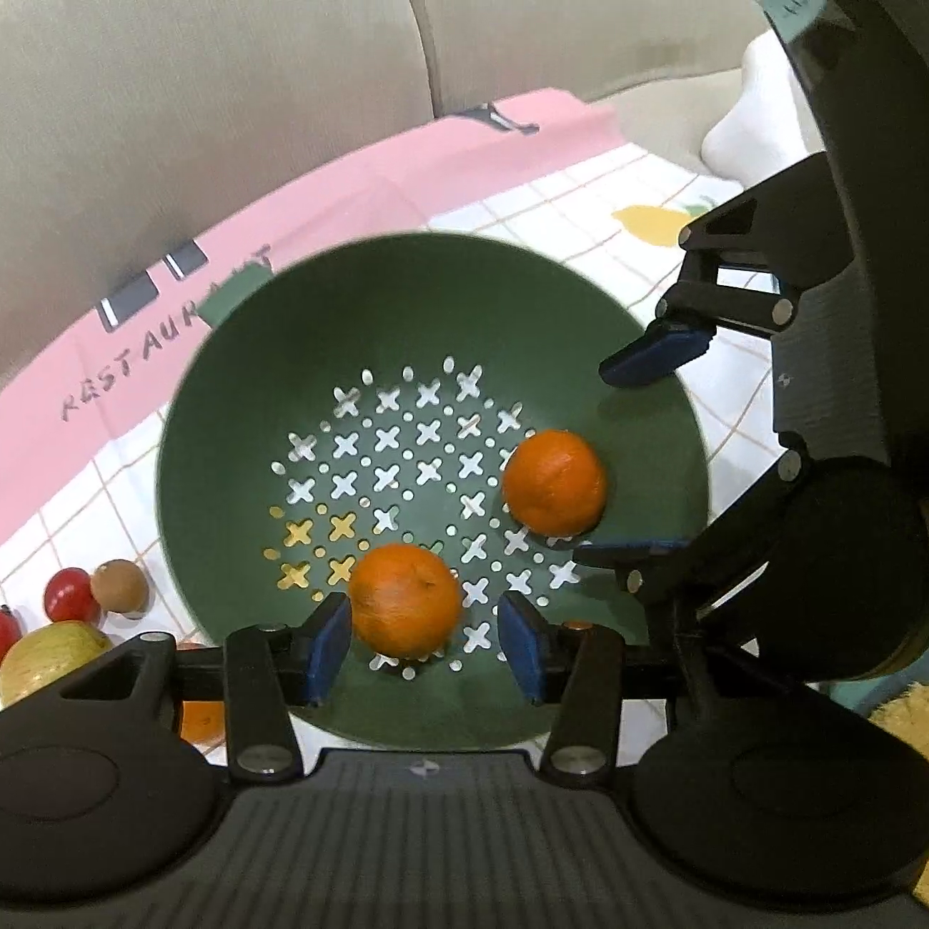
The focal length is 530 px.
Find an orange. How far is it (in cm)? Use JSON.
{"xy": [403, 592], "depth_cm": 19.4}
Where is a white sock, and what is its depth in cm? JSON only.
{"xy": [756, 140], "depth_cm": 32.4}
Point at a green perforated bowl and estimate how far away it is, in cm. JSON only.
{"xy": [355, 408], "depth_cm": 26.4}
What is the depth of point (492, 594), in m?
0.236
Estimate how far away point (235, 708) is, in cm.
7.2
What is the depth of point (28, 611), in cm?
22.9
